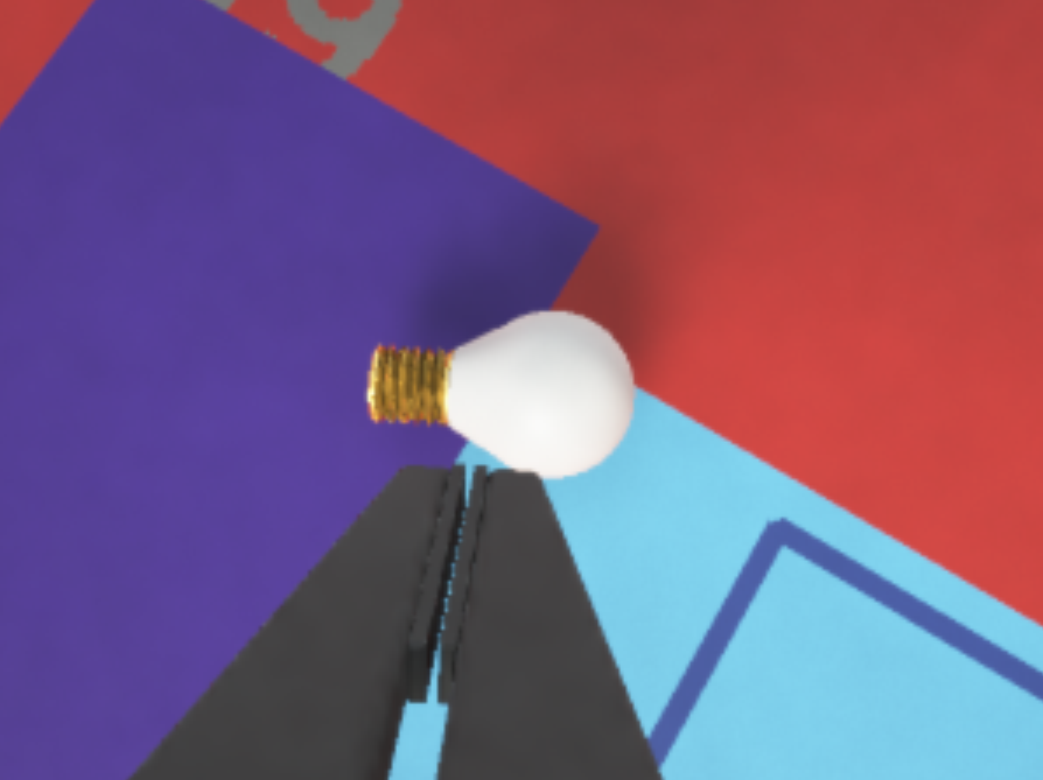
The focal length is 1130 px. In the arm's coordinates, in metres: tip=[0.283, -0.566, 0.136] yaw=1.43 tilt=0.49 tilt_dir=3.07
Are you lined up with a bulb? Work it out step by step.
Bulb: at (516, 393)
Spot straight below the gripper: (499, 500)
Error right in the picture ≈ 0.004 m
Error up in the picture ≈ 0.015 m
Picture right, in the arm's axes = (cos(yaw), sin(yaw)) = (cos(1.43), sin(1.43)) = (0.140, 0.990)
Picture up, in the arm's axes = (-sin(yaw), cos(yaw)) = (-0.990, 0.140)
Move = error right * picture right + error up * picture up = 0.004 * (0.140, 0.990) + 0.015 * (-0.990, 0.140) = (-0.014, 0.006) m
Goal = tip + move = (0.283, -0.566) + (-0.014, 0.006) = (0.269, -0.560) m
Length of the move = sqrt((-0.014)^2 + 0.006^2) = 0.015 m
Lined up (within 0.02 m)? 0.015 < 0.02, so yes
